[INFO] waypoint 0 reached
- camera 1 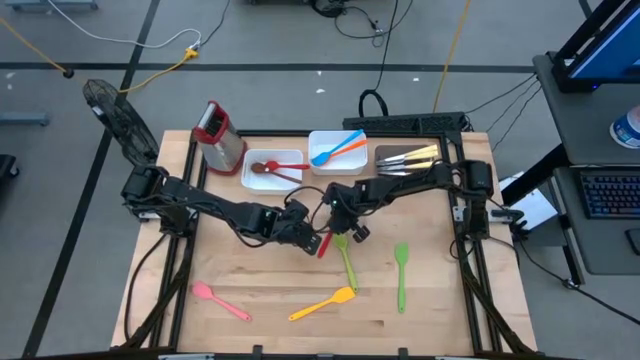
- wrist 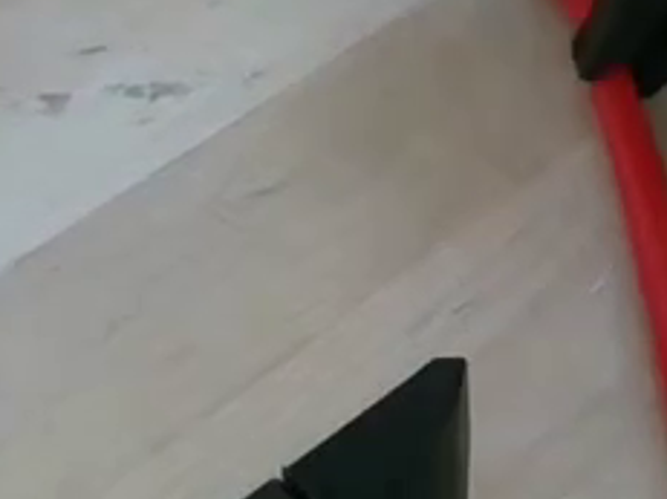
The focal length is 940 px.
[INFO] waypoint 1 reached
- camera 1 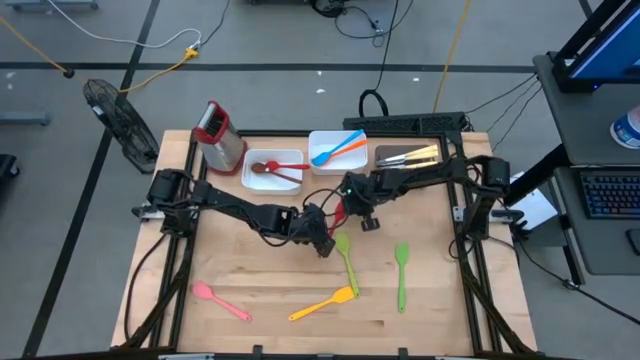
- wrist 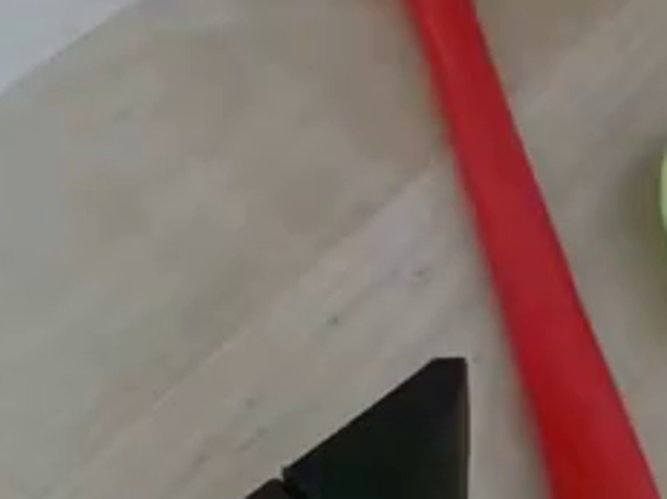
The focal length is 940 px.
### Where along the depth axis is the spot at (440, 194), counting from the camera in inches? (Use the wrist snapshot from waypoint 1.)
5.7 inches

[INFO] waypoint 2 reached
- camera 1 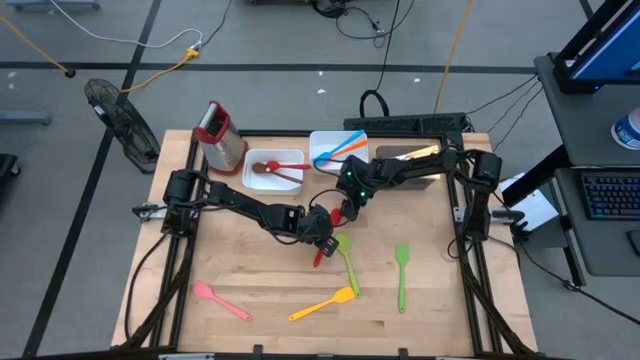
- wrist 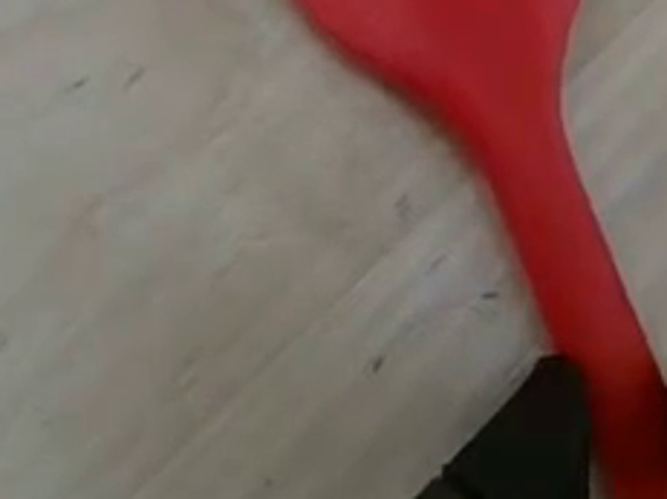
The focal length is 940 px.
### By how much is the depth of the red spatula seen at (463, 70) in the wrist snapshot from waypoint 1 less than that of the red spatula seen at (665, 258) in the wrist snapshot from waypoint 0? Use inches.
1.9 inches

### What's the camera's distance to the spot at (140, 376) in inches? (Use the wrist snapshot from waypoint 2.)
4.0 inches

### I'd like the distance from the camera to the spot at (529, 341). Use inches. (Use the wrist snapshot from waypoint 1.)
5.5 inches

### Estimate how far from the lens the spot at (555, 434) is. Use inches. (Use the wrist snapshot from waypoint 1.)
5.4 inches

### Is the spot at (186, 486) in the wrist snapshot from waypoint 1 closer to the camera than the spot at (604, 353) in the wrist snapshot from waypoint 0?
yes

